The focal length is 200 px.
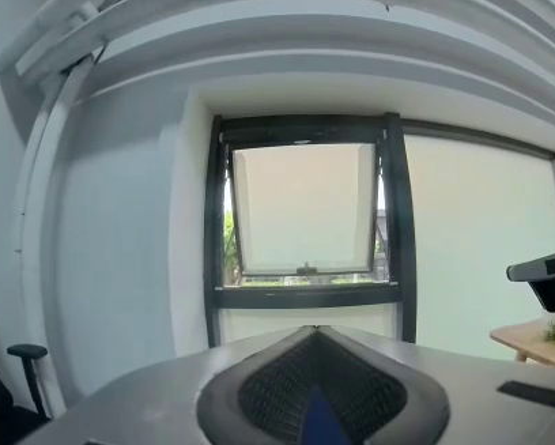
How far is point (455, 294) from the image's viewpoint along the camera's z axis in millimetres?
856

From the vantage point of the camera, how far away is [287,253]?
3.740 feet

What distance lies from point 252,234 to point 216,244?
235 mm

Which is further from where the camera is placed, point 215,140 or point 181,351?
point 215,140

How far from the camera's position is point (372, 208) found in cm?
102.5

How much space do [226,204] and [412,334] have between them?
1115 millimetres

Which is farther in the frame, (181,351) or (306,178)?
(306,178)

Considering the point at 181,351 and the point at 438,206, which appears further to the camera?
the point at 438,206

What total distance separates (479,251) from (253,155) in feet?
4.693

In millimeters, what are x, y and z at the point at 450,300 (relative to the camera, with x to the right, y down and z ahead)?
(950, 439, 855)

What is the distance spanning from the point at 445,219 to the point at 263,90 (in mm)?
1131

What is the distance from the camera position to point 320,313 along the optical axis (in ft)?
2.927

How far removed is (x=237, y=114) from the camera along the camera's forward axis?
952 mm

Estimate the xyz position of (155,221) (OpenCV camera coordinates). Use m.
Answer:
(-0.440, -0.006, 0.705)

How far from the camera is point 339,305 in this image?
0.849 meters

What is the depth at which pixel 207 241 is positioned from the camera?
0.917 m

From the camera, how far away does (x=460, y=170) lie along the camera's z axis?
0.885 meters

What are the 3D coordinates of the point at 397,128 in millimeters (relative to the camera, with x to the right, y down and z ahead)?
(574, -468, 845)

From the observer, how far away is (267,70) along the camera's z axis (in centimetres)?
69.7

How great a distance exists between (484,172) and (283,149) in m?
1.234

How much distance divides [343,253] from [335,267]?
3.61 inches
